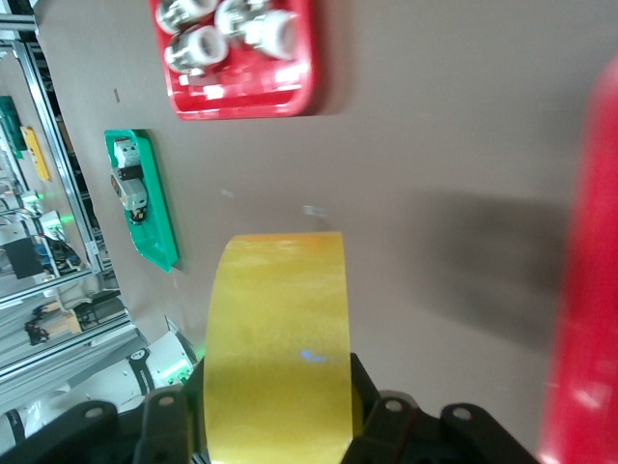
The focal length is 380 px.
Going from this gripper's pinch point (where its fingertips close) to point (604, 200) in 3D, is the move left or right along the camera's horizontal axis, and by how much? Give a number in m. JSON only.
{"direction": "right", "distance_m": 0.175}

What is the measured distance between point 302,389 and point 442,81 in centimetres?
25.7

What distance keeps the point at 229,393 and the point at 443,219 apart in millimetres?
255

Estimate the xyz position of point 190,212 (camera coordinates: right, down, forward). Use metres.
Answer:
(-0.240, -0.042, 0.742)

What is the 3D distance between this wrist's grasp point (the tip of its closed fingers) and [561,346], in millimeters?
203

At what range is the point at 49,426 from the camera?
0.332ft

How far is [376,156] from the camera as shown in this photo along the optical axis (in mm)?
356

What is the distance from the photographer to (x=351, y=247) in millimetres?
422

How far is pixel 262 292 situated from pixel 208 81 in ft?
1.493

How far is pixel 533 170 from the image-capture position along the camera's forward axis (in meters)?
0.257

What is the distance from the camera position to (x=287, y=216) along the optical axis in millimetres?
497

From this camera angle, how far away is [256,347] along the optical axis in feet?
0.395

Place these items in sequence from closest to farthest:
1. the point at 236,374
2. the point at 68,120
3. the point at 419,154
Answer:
the point at 236,374, the point at 419,154, the point at 68,120

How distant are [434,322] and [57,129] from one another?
7.183 ft

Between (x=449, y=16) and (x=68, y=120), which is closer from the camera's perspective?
(x=449, y=16)

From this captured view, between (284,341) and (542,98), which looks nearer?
(284,341)

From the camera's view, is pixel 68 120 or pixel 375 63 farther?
pixel 68 120

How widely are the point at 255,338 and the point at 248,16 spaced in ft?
1.153

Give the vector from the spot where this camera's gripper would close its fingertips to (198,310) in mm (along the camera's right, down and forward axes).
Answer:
(-261, 126, 734)

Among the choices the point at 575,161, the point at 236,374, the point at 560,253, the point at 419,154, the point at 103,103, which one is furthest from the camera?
the point at 103,103

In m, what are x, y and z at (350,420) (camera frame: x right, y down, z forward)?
(0.012, 0.058, 0.116)

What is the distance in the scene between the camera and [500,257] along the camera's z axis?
0.966ft

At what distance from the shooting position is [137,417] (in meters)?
0.109

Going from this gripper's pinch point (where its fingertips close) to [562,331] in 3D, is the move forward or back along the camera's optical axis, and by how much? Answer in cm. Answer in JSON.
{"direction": "forward", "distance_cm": 8.7}

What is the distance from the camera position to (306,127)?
1.363ft

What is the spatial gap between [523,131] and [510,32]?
6.5cm

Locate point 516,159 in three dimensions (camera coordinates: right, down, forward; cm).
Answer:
(14.5, -5.3, 26.3)
